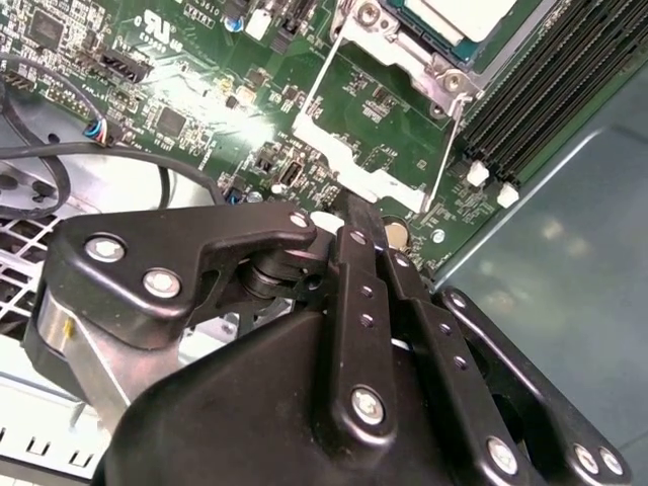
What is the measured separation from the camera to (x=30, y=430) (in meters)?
0.17

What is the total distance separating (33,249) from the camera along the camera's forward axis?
0.19 meters

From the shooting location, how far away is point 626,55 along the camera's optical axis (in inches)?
6.78

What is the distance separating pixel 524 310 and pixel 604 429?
0.06 meters

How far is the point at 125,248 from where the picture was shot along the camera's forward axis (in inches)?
2.85

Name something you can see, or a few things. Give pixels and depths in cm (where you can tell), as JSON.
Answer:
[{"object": "motherboard", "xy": [390, 115], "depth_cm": 18.6}, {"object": "cpu", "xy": [461, 13]}, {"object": "socket", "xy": [405, 53], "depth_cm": 16.5}]

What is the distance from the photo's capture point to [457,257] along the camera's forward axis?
226mm

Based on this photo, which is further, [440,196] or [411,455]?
[440,196]

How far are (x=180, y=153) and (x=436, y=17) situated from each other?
5.05 inches

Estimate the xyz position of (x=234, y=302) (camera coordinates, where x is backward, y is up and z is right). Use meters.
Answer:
(-0.105, -0.016, -0.023)

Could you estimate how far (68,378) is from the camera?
0.251 feet

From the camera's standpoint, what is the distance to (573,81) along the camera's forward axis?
17.7 centimetres

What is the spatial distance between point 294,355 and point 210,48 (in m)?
0.15

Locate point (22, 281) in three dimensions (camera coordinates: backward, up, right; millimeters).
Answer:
(-178, -18, -134)

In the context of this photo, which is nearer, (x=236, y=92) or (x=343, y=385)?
(x=343, y=385)

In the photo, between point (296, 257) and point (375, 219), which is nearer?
point (296, 257)

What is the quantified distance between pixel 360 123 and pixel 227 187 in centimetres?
7.4

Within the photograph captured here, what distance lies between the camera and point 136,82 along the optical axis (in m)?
0.18
